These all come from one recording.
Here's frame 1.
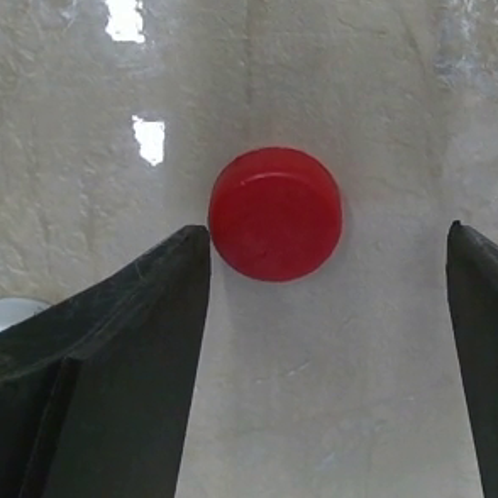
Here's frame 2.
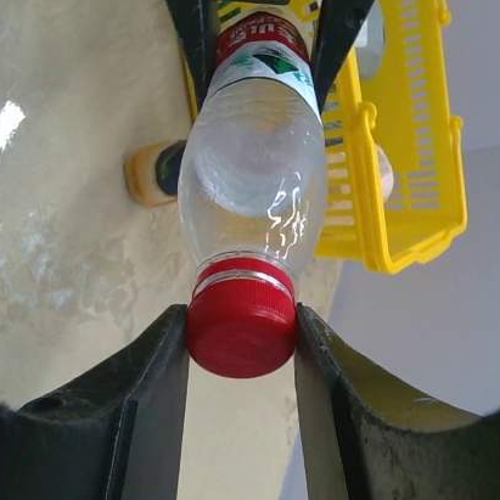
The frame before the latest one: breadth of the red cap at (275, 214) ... 3 centimetres
